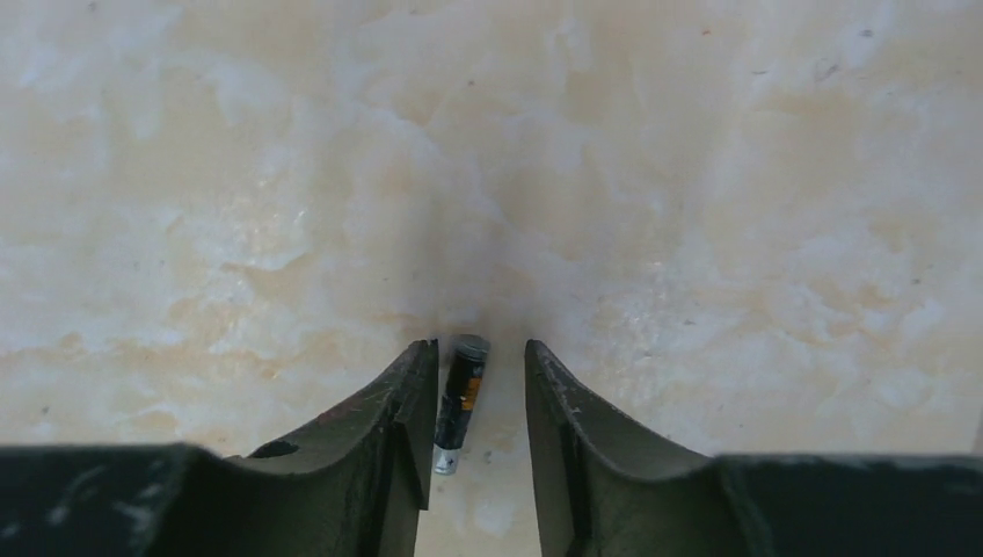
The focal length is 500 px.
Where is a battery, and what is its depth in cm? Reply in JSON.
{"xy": [468, 353], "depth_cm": 14.9}
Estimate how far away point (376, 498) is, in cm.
6.0
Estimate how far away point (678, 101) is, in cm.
13.9
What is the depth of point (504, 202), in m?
0.145
